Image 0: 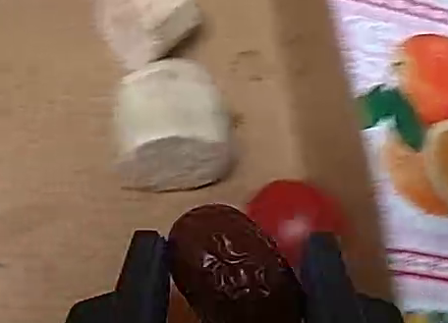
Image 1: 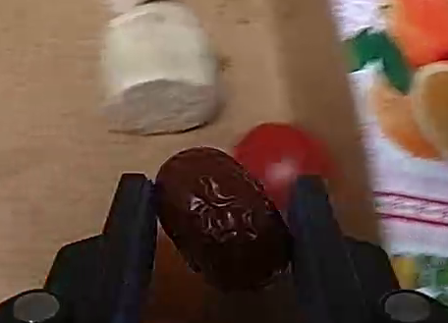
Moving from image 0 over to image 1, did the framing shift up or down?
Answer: down
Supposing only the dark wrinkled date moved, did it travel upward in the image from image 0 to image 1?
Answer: yes
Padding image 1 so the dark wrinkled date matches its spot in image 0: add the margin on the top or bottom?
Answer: top
